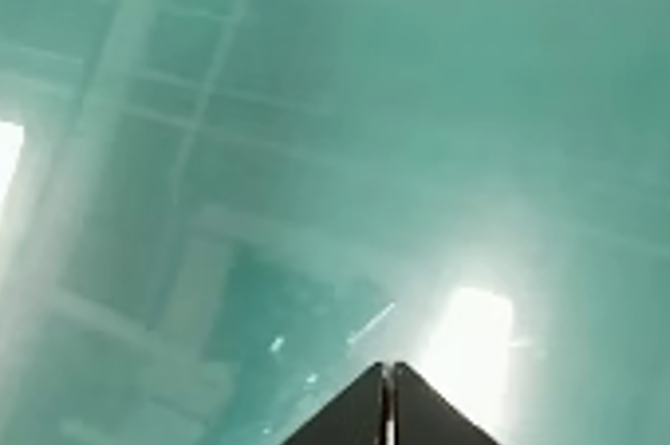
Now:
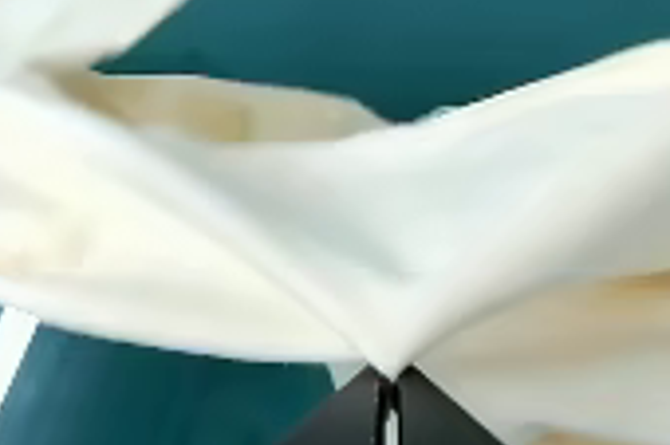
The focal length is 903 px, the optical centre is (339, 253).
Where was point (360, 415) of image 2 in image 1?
on the gripper
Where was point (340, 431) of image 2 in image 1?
on the gripper
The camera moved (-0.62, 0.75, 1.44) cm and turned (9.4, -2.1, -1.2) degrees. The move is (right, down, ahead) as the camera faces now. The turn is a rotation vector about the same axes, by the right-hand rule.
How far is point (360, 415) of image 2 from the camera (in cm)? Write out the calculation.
Match in image 1: it moves with the camera, so can't triangulate
Depth by eye ≈ 14.1 cm
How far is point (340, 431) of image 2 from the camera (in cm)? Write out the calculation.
Match in image 1: it moves with the camera, so can't triangulate
Depth by eye ≈ 13.4 cm
